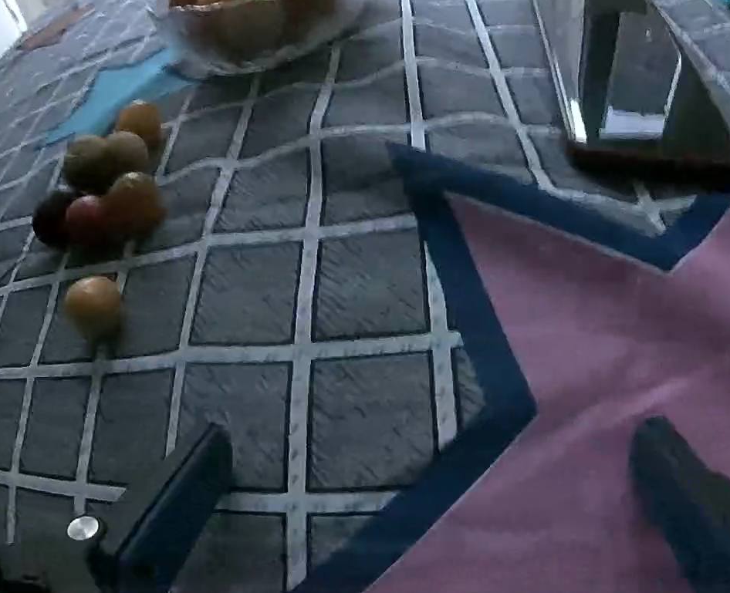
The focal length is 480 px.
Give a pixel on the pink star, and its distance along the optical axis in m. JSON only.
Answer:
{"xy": [657, 351], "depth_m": 0.110}

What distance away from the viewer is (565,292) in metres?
0.12

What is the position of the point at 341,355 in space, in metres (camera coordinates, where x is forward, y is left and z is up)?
(0.132, 0.007, -0.016)

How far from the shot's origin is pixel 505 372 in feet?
0.39

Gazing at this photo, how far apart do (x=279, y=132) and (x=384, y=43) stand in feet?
0.23

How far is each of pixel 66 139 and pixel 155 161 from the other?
0.10 meters

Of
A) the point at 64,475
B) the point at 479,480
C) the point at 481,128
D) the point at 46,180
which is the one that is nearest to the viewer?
the point at 479,480

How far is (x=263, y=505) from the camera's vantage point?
0.11 metres

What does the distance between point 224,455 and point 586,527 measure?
3.57 inches

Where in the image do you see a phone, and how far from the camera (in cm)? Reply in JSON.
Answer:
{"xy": [634, 73], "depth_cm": 16.5}

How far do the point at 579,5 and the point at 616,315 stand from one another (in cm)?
19.0

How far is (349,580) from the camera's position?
0.10 metres

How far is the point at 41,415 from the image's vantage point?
0.14 metres

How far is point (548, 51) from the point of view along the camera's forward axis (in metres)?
0.18

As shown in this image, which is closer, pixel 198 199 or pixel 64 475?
pixel 64 475

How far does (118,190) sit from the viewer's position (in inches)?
6.54

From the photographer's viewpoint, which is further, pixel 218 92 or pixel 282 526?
pixel 218 92

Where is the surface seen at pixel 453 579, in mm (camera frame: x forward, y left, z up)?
(95, -19, -66)

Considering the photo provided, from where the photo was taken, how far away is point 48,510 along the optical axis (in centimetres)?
12.2
